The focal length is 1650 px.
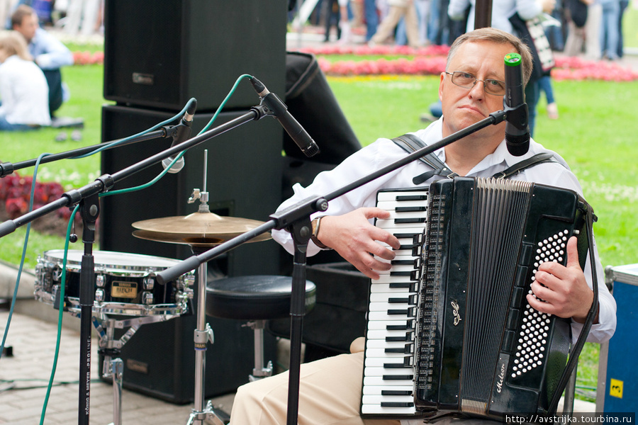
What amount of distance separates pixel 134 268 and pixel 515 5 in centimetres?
539

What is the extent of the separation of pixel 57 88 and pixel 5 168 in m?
15.8

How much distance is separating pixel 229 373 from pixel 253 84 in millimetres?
3784

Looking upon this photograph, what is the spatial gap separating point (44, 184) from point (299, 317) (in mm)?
10170

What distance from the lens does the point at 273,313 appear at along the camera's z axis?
279 inches

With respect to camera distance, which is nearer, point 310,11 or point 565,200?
point 565,200

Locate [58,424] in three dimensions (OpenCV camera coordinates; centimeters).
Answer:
(-124, 101, 788)

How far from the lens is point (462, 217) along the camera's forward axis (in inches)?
189

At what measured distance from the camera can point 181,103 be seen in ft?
25.7

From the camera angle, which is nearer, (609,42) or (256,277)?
(256,277)

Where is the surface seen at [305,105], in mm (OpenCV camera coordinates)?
(-74, -575, 8844)

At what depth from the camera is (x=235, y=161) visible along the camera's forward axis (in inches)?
326

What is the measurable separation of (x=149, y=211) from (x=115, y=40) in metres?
0.89

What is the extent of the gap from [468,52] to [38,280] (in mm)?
2376

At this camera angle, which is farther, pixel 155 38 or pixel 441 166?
pixel 155 38

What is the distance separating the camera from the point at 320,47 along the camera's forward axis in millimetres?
32437

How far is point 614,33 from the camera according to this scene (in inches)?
1216

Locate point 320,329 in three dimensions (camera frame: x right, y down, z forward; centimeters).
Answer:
(1, 57, 798)

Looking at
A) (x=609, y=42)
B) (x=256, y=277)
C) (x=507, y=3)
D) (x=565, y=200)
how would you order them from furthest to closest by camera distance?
(x=609, y=42) → (x=507, y=3) → (x=256, y=277) → (x=565, y=200)

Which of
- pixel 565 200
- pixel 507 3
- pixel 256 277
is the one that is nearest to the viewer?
pixel 565 200

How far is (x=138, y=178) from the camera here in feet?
26.7

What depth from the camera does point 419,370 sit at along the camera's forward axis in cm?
483

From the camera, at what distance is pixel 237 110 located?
27.3 ft
